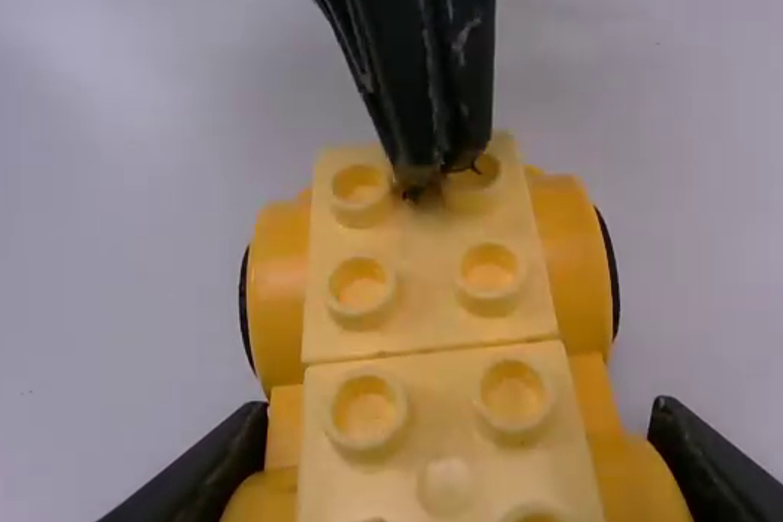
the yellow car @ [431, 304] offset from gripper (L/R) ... Left: 5 millimeters
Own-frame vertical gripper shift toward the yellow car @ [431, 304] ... Up
